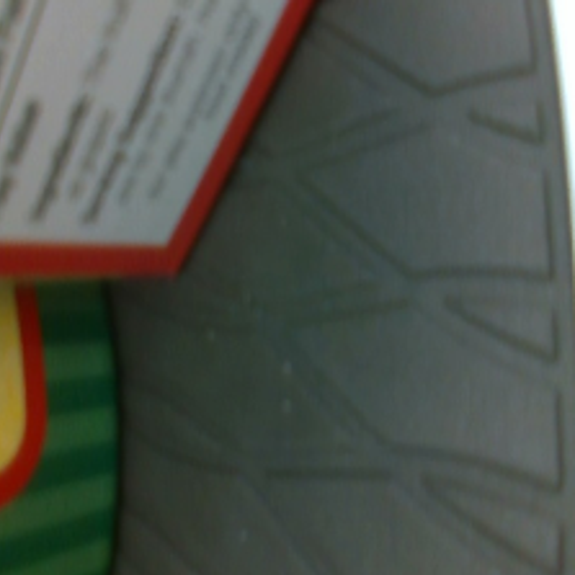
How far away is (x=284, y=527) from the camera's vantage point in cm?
6.5

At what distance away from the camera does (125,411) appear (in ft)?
0.25

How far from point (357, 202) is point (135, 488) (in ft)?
0.12

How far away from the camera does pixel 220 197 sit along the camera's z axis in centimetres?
6.8

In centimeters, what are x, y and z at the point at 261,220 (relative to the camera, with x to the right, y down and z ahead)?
(-0.3, -0.5, 6.6)

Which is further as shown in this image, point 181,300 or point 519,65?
point 181,300

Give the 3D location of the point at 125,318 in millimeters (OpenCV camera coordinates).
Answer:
(-20, 3, 77)

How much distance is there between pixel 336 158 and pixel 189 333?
0.02m

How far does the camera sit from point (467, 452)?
54mm

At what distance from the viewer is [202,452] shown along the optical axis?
71 millimetres

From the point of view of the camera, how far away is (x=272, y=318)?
0.214 feet

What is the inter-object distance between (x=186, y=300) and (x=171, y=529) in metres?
0.02

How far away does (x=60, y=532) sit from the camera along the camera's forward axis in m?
0.07

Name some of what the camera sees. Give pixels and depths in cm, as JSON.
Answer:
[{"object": "red-edged box", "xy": [112, 117], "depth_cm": 5.3}]

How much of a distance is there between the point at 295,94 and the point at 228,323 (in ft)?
0.06

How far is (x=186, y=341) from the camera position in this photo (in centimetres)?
7.2

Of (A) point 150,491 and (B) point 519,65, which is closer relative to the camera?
(B) point 519,65
